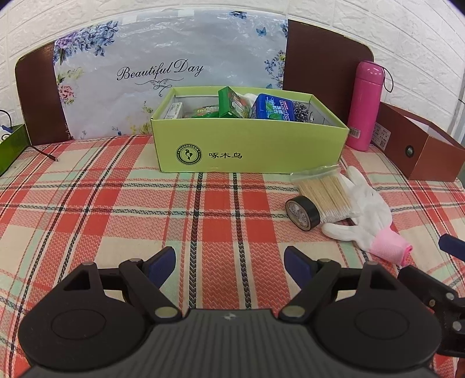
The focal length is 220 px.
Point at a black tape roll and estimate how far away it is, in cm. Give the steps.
Location: (302, 211)
Endpoints: (293, 197), (312, 228)
Apparent span = sqrt((312 - 293)**2 + (228 - 197)**2) = 36 px
True span ~ 4.3 cm
Distance = focal length * true span / apparent span = 220 * 4.3 / 36 = 26.3 cm
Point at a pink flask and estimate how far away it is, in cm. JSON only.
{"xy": [370, 74], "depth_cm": 30.7}
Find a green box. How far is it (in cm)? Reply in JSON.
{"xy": [188, 144], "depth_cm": 28.1}
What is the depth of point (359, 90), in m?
0.341
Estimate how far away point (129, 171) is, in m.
0.313
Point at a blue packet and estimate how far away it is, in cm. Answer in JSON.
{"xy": [267, 106], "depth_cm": 27.1}
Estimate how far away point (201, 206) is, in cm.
26.7
